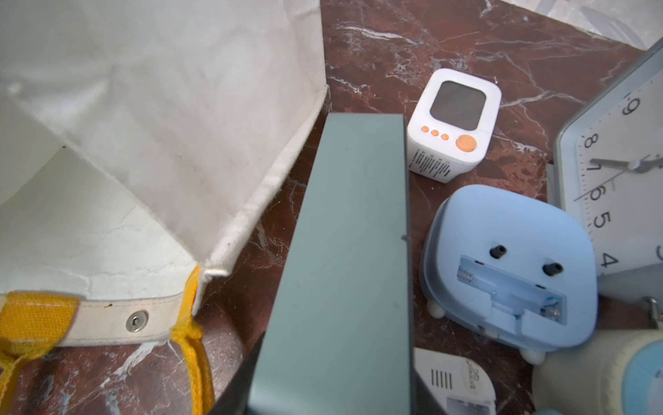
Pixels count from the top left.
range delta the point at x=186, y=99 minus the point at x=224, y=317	-8.0 cm
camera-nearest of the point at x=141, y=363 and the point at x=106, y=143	the point at x=106, y=143
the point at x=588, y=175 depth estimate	18.4 cm
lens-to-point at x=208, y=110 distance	10.9 cm
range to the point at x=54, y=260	19.4 cm
